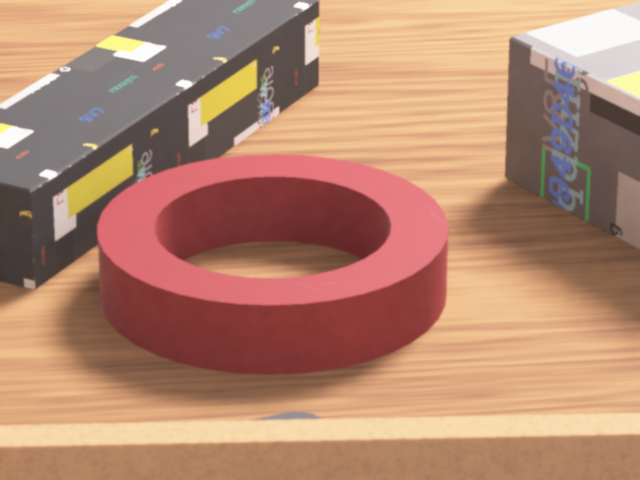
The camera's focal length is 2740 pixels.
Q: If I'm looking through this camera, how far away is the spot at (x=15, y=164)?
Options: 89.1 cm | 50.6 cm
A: 89.1 cm
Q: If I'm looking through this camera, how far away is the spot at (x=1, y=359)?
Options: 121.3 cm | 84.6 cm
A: 84.6 cm
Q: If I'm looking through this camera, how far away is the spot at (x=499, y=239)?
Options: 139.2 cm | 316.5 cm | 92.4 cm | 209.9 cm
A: 92.4 cm
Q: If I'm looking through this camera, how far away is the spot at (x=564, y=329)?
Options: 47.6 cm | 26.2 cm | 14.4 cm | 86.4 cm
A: 86.4 cm
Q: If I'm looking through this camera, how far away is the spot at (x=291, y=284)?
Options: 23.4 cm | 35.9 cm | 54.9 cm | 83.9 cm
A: 83.9 cm
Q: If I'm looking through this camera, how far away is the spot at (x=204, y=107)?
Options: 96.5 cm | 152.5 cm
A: 96.5 cm
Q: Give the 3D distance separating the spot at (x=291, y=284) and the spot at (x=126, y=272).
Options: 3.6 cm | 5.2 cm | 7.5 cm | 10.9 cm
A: 5.2 cm
